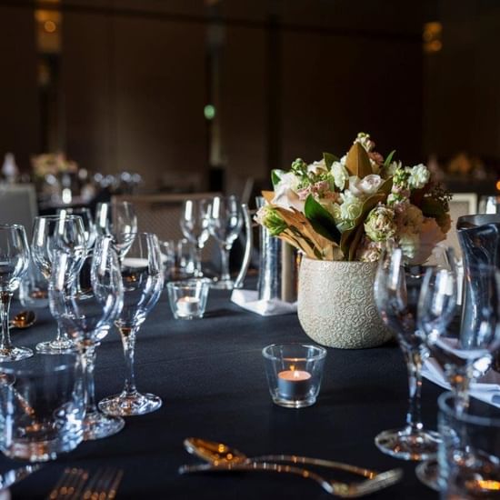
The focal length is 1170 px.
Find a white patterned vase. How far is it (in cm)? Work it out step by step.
Location: (340, 304)
Endpoints: (305, 257), (371, 346)
Size in pixels = sqrt((371 - 305)^2 + (346 - 257)^2) = 111 px
Physical size ≈ 14.3 cm
Depth = focal length * physical size / size in pixels = 1170 * 14.3 / 111 = 150.7 cm
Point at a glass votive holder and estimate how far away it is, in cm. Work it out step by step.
Location: (294, 373)
Endpoints: (293, 344), (295, 407)
Size in pixels = sqrt((295 - 293)^2 + (407 - 344)^2) = 63 px
Physical size ≈ 7.1 cm
Depth = focal length * physical size / size in pixels = 1170 * 7.1 / 63 = 131.9 cm
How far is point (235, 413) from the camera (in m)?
1.281
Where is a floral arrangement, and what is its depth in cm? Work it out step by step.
Location: (355, 205)
Endpoints: (259, 209), (448, 209)
Size in pixels = 448 - 259 = 189 px
Physical size ≈ 24.2 cm
Depth = focal length * physical size / size in pixels = 1170 * 24.2 / 189 = 149.8 cm
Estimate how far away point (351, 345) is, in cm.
151.3
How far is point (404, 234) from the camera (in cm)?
143.5
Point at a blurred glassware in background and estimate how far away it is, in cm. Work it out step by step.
Location: (225, 232)
Endpoints: (225, 196), (225, 289)
Size in pixels = 289 - 196 = 93 px
Physical size ≈ 16.3 cm
Depth = focal length * physical size / size in pixels = 1170 * 16.3 / 93 = 205.1 cm
